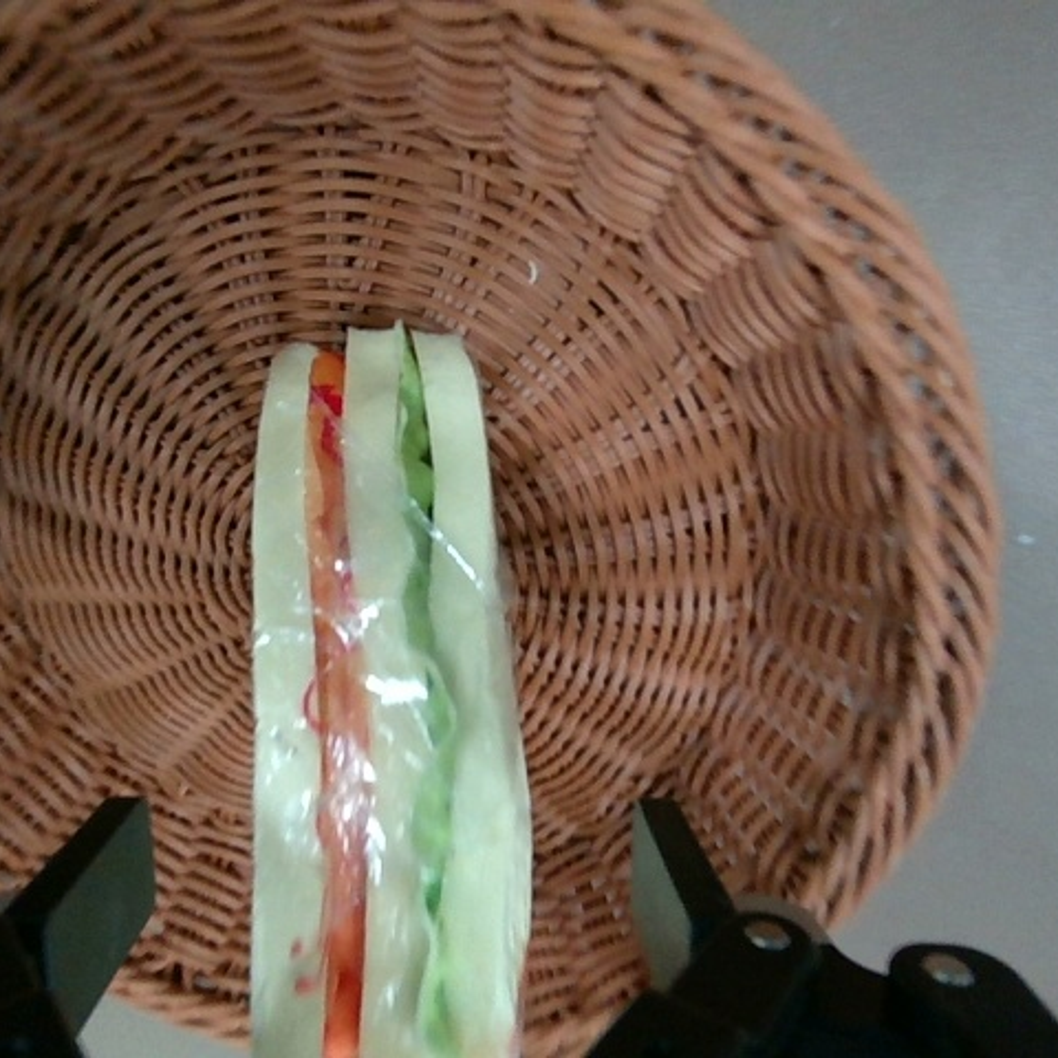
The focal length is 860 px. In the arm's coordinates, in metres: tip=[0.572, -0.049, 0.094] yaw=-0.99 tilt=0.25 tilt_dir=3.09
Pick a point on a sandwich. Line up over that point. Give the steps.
Sandwich: at (384, 730)
Spot straight below the gripper: (398, 814)
Offset right in the picture ≈ -0.003 m
Offset up in the picture ≈ 0.017 m
Picture right, in the arm's axes = (cos(yaw), sin(yaw)) = (cos(-0.99), sin(-0.99)) = (0.549, -0.836)
Picture up, in the arm's axes = (-sin(yaw), cos(yaw)) = (0.836, 0.549)
Move = offset right × picture right + offset up × picture up = -0.003 × (0.549, -0.836) + 0.017 × (0.836, 0.549) = (0.013, 0.012) m
Goal = tip + move = (0.572, -0.049) + (0.013, 0.012) = (0.585, -0.037) m
Length of the move = √(0.013² + 0.012²) = 0.018 m
Lined up to begin with (within 0.02 m)? 0.018 < 0.02, so yes
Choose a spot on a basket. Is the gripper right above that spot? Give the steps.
Basket: at (18, 441)
Spot straight below the gripper: (398, 814)
Offset right in the picture ≈ -0.122 m
Offset up in the picture ≈ 0.050 m
Picture right, in the arm's axes = (cos(yaw), sin(yaw)) = (cos(-0.99), sin(-0.99)) = (0.549, -0.836)
Picture up, in the arm's axes = (-sin(yaw), cos(yaw)) = (0.836, 0.549)
Move = offset right × picture right + offset up × picture up = -0.122 × (0.549, -0.836) + 0.050 × (0.836, 0.549) = (-0.025, 0.129) m
Goal = tip + move = (0.572, -0.049) + (-0.025, 0.129) = (0.547, 0.080) m
Length of the move = √((-0.025)² + 0.129²) = 0.131 m
Lined up (within 0.02 m)? 0.131 ≥ 0.02, so no
